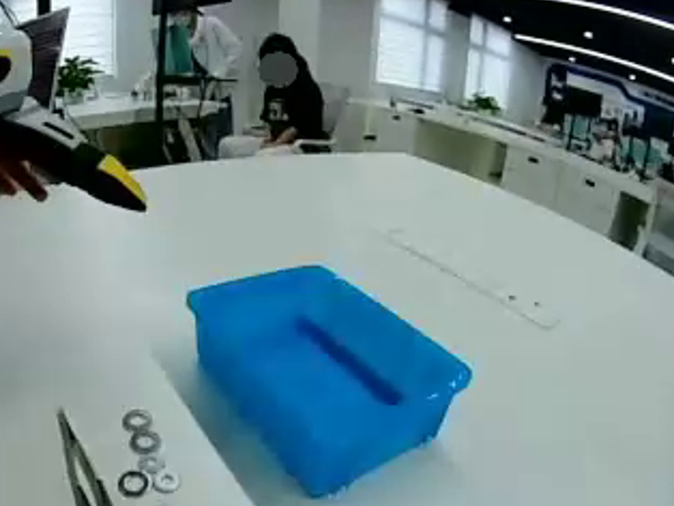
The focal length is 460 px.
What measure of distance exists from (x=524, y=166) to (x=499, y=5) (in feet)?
14.05

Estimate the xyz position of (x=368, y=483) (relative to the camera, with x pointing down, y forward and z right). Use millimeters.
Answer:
(130, 237, 22)

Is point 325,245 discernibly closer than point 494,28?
Yes

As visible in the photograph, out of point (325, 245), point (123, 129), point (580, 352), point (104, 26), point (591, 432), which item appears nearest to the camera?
point (591, 432)

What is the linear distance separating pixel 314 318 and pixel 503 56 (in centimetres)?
716.1

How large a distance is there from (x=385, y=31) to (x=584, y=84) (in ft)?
7.81

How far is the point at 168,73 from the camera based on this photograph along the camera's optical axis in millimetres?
1958

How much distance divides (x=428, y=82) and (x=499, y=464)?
19.837 feet

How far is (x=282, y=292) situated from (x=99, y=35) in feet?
14.32

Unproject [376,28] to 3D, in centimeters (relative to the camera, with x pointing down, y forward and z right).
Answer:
(-263.8, 486.4, 56.7)

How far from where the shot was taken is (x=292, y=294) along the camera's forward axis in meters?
0.37

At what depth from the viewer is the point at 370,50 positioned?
4589 millimetres

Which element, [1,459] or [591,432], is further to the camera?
[591,432]

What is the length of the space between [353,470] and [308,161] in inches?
35.11

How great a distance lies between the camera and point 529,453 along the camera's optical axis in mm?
277

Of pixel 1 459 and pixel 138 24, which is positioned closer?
pixel 1 459

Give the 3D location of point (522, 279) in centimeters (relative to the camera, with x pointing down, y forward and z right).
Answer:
(2.5, 57.4, 25.0)

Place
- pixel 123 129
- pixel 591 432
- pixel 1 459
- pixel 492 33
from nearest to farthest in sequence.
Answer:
1. pixel 1 459
2. pixel 591 432
3. pixel 123 129
4. pixel 492 33

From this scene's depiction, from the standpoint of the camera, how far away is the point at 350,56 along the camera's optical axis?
4506 millimetres

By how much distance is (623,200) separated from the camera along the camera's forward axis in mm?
2160

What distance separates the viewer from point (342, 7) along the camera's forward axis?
167.22 inches

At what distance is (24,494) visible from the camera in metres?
0.18

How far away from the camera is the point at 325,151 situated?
102.63 inches
